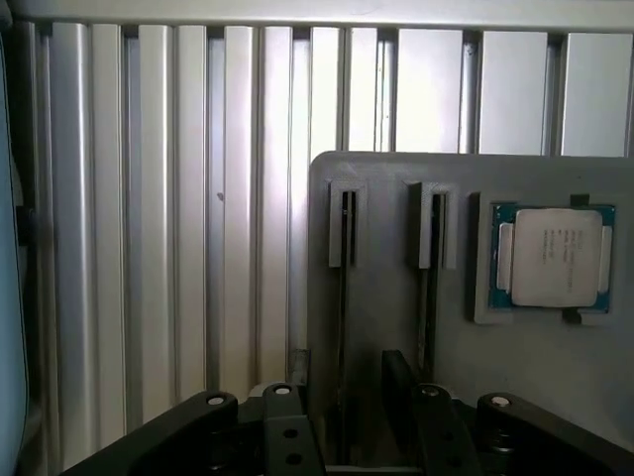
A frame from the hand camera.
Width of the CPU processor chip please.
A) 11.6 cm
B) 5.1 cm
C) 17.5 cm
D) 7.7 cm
B
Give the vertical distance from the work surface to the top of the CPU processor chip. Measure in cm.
2.3 cm.
